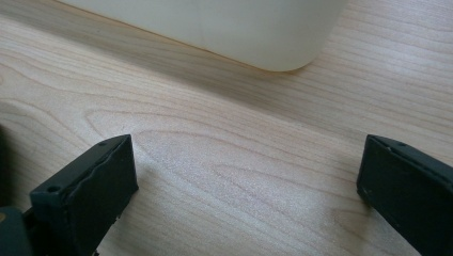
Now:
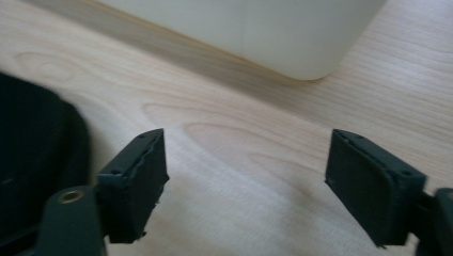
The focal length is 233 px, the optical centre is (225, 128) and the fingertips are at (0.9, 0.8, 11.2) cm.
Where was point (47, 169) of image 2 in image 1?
out of view
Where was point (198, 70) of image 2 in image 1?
[154, 67]
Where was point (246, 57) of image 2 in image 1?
[210, 49]
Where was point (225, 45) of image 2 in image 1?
[185, 35]
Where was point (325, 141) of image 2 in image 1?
[307, 144]
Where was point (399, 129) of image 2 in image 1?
[397, 124]
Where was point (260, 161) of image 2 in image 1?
[227, 174]
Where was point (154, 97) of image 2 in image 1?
[99, 102]
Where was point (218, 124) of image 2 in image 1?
[176, 130]
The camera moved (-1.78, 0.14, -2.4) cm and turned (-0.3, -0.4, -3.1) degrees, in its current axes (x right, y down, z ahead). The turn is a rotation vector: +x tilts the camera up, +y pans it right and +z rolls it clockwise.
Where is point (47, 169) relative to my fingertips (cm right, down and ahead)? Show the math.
Same point in image 1: out of view, so can't triangulate
Depth ≈ 10.5 cm
Right of the camera = (x − centre x) × depth / focal length = (47 − 225) × 10.5 / 233 = -8.0 cm
Down from the camera = (y − centre y) × depth / focal length = (169 − 128) × 10.5 / 233 = 1.8 cm
From the fingertips = (right, down, depth) − fingertips = (-8.0, 1.8, 10.5) − (0.9, 0.8, 11.2) = (-8.9, 1.0, -0.7) cm
Between the fingers? no
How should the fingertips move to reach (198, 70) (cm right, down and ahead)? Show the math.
Same point in image 1: (154, 67)
Lens distortion: small
Corrected for the turn = (154, 67) rotated by (0.3, 0.4, 3.1) degrees = (159, 62)
Shift in x = 159 − 198 = -39 px
Pixels from centre = 159 − 225 = -66 px
Depth = (focal length × move right − pixels from centre × move ahead) / shift = (233 × (-1.78) − (-66) × (-2.4)) / (-39) = (-414.74 − 158.4) / (-39) = -573.14 / (-39) = 14.7 cm
Right of the camera = (x − centre x) × depth / focal length = (198 − 225) × 14.7 / 233 = -1.7 cm
Down from the camera = (y − centre y) × depth / focal length = (70 − 128) × 14.7 / 233 = -3.7 cm
From the fingertips = (right, down, depth) − fingertips = (-1.7, -3.7, 14.7) − (0.9, 0.8, 11.2) = (-2.6, -4.5, 3.5) cm
Between the fingers? no
